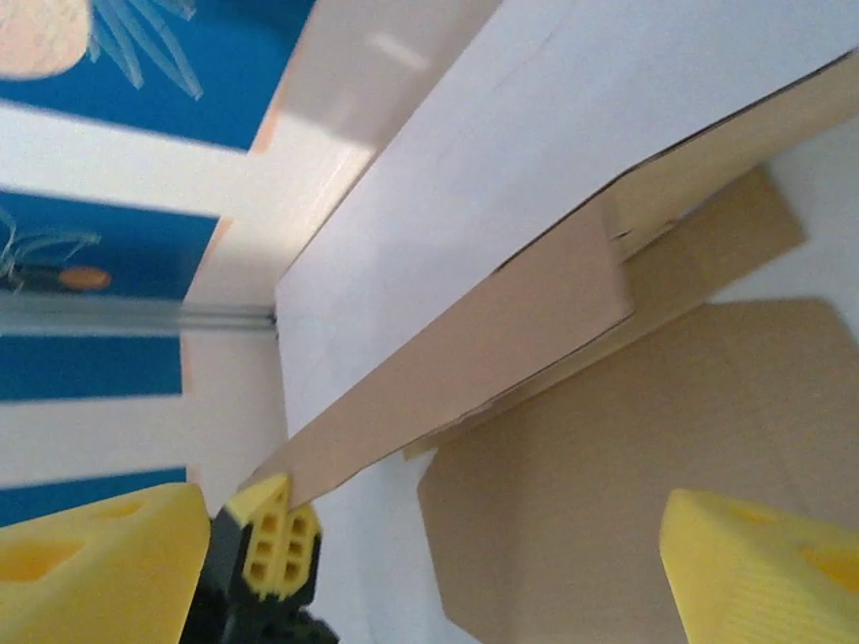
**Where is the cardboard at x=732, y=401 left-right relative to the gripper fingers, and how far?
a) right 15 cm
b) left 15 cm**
a

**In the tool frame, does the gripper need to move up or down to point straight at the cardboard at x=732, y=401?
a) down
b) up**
a

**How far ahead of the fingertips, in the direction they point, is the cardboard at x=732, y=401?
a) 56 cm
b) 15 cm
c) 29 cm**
b

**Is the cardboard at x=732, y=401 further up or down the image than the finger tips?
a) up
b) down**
a

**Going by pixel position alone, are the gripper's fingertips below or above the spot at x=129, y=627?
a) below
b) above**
b

